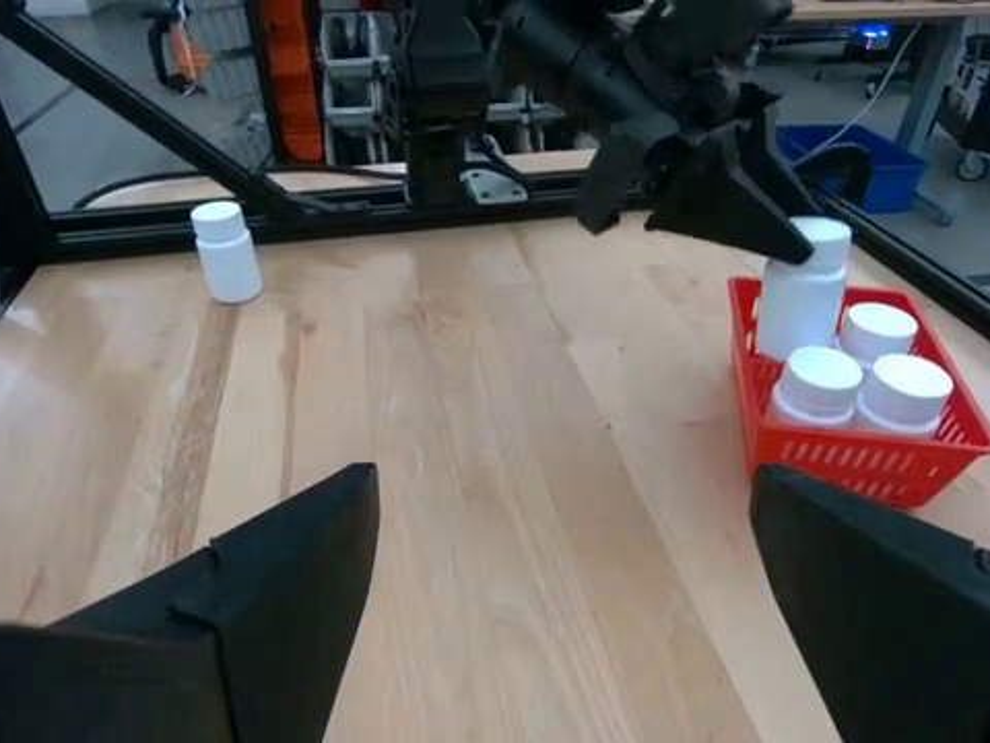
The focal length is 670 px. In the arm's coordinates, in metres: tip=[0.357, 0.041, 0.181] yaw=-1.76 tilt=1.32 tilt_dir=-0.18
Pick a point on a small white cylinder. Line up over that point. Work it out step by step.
Small white cylinder: pixel (813, 393)
Spot straight below the gripper: below the picture
Offset right in the picture ≈ 0.143 m
Offset up in the picture ≈ 0.188 m
Picture right, in the arm's axes = (cos(yaw), sin(yaw)) = (cos(-1.76), sin(-1.76)) = (-0.188, -0.982)
Picture up, in the arm's axes = (-sin(yaw), cos(yaw)) = (0.982, -0.188)
Move = offset right * picture right + offset up * picture up = 0.143 * (-0.188, -0.982) + 0.188 * (0.982, -0.188) = (0.158, -0.176) m
New position = tip + move = (0.357, 0.041) + (0.158, -0.176) = (0.515, -0.135) m
Length of the move = sqrt(0.158^2 + (-0.176)^2) = 0.237 m
Already lined up (within 0.02 m)? 0.237 >= 0.02, so no
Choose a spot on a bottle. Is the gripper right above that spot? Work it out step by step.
Bottle: pixel (805, 287)
Spot straight below the gripper: below the picture
Offset right in the picture ≈ 0.142 m
Offset up in the picture ≈ 0.225 m
Picture right, in the arm's axes = (cos(yaw), sin(yaw)) = (cos(-1.76), sin(-1.76)) = (-0.188, -0.982)
Picture up, in the arm's axes = (-sin(yaw), cos(yaw)) = (0.982, -0.188)
Move = offset right * picture right + offset up * picture up = 0.142 * (-0.188, -0.982) + 0.225 * (0.982, -0.188) = (0.194, -0.182) m
New position = tip + move = (0.357, 0.041) + (0.194, -0.182) = (0.551, -0.141) m
Length of the move = sqrt(0.194^2 + (-0.182)^2) = 0.266 m
Lined up (within 0.02 m)? 0.266 >= 0.02, so no
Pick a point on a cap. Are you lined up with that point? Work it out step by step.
Cap: pixel (910, 384)
Spot straight below the gripper: below the picture
Offset right in the picture ≈ 0.188 m
Offset up in the picture ≈ 0.186 m
Picture right, in the arm's axes = (cos(yaw), sin(yaw)) = (cos(-1.76), sin(-1.76)) = (-0.188, -0.982)
Picture up, in the arm's axes = (-sin(yaw), cos(yaw)) = (0.982, -0.188)
Move = offset right * picture right + offset up * picture up = 0.188 * (-0.188, -0.982) + 0.186 * (0.982, -0.188) = (0.147, -0.220) m
New position = tip + move = (0.357, 0.041) + (0.147, -0.220) = (0.504, -0.179) m
Length of the move = sqrt(0.147^2 + (-0.220)^2) = 0.265 m
Lined up (within 0.02 m)? 0.265 >= 0.02, so no
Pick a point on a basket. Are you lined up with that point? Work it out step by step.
Basket: pixel (892, 467)
Spot straight below the gripper: below the picture
Offset right in the picture ≈ 0.180 m
Offset up in the picture ≈ 0.165 m
Picture right, in the arm's axes = (cos(yaw), sin(yaw)) = (cos(-1.76), sin(-1.76)) = (-0.188, -0.982)
Picture up, in the arm's axes = (-sin(yaw), cos(yaw)) = (0.982, -0.188)
Move = offset right * picture right + offset up * picture up = 0.180 * (-0.188, -0.982) + 0.165 * (0.982, -0.188) = (0.128, -0.208) m
New position = tip + move = (0.357, 0.041) + (0.128, -0.208) = (0.485, -0.167) m
Length of the move = sqrt(0.128^2 + (-0.208)^2) = 0.244 m
Lined up (within 0.02 m)? 0.244 >= 0.02, so no
